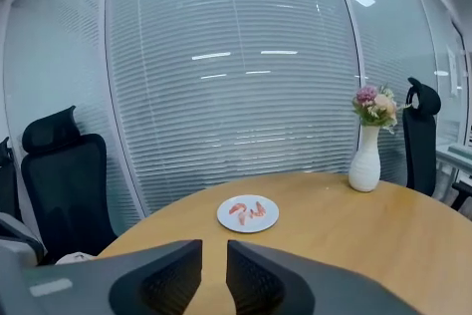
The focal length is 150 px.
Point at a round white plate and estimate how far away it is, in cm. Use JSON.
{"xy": [248, 226], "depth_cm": 31.7}
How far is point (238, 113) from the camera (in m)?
0.54
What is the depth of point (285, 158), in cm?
58.9
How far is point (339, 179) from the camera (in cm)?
45.0
